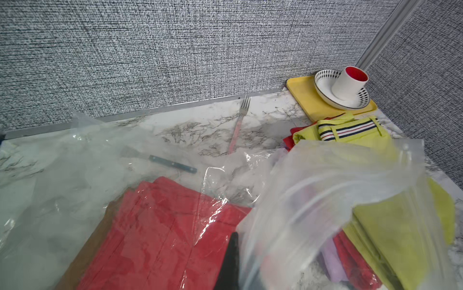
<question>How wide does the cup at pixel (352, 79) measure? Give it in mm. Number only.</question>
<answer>78</answer>
